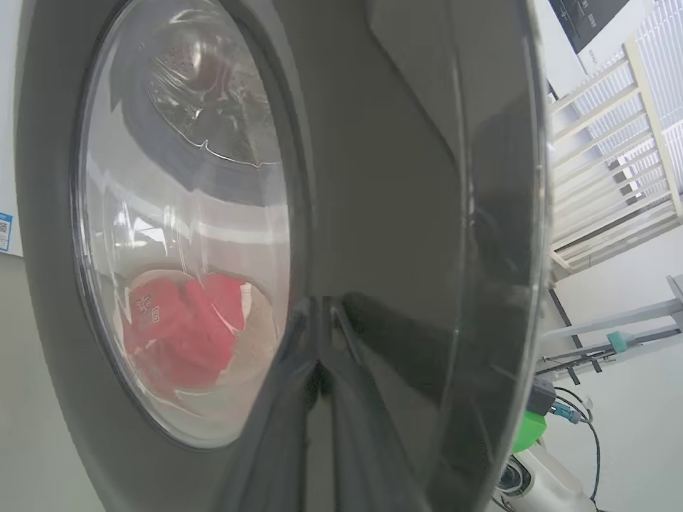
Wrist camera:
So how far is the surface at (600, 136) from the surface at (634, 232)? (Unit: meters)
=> 0.887
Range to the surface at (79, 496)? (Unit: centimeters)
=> 47.5
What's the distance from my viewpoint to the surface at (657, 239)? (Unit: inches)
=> 84.8
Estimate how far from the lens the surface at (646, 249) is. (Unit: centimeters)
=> 218.9
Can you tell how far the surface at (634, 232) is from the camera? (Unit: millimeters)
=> 2250
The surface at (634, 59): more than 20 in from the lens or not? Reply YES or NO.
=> YES
